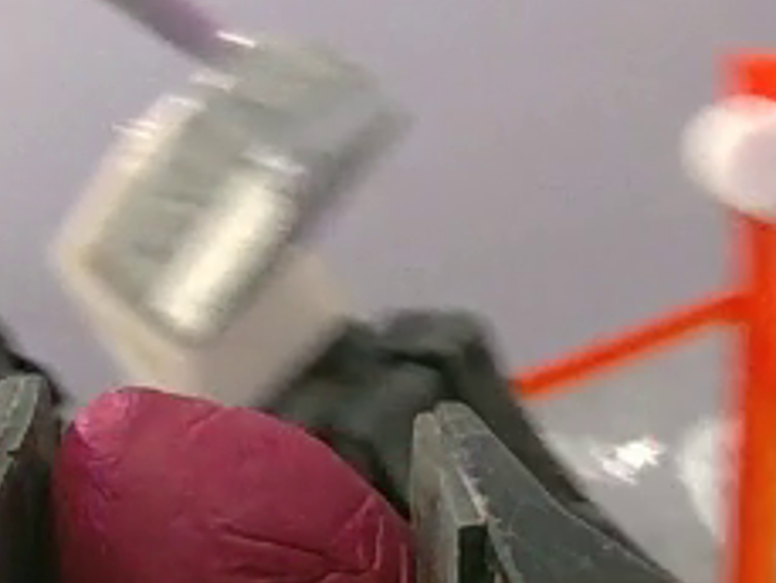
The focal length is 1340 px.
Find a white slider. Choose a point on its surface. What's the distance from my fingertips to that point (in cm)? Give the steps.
Where the fingertips would meet: pixel (275, 412), depth ≈ 14.9 cm
White slider: pixel (757, 154), depth ≈ 18.2 cm
Forward = object depth - fingertip depth = 18.2 - 14.9 = 3.3 cm
Right of the fingertips ≈ 6.5 cm
Down from the fingertips ≈ -3.1 cm
Straight-line distance = √(forward² + right² + down²) = √(3.3² + 6.5² + (-3.1)²) = 7.9 cm
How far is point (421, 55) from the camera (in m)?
0.667
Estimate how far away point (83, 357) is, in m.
0.721
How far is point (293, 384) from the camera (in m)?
0.238
